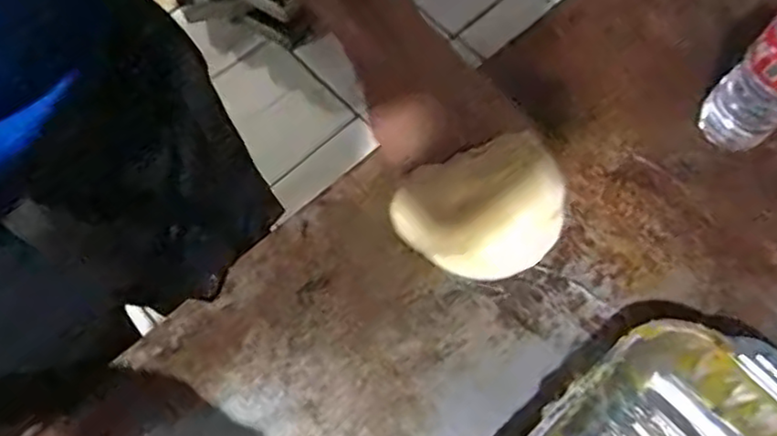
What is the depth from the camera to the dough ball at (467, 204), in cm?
35.7
